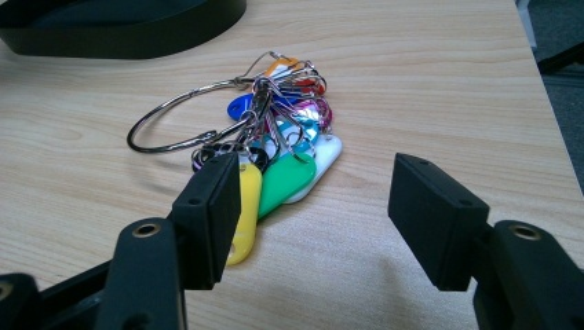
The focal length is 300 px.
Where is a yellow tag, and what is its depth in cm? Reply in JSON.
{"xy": [249, 175], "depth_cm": 13.9}
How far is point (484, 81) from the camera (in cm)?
17.5
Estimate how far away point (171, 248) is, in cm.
6.0
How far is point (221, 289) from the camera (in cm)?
12.1
